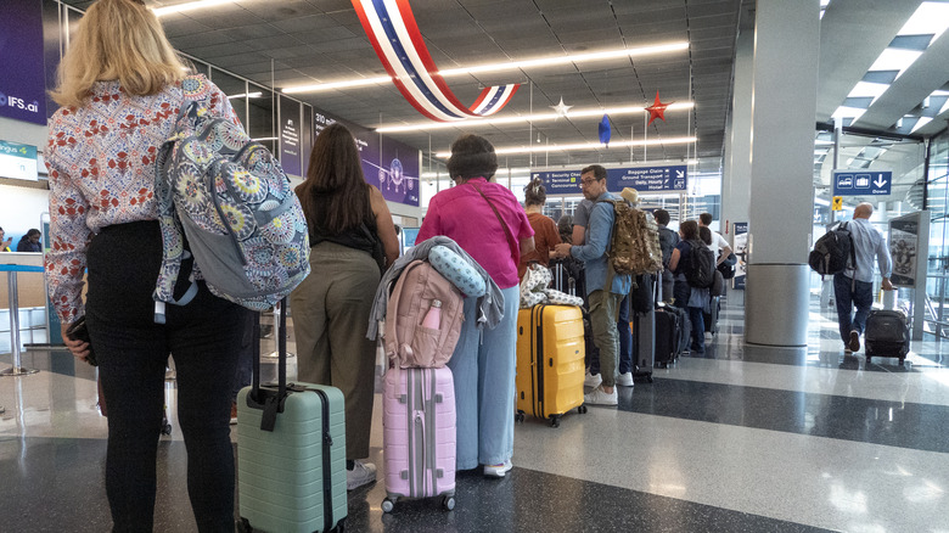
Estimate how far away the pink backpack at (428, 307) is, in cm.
216.6
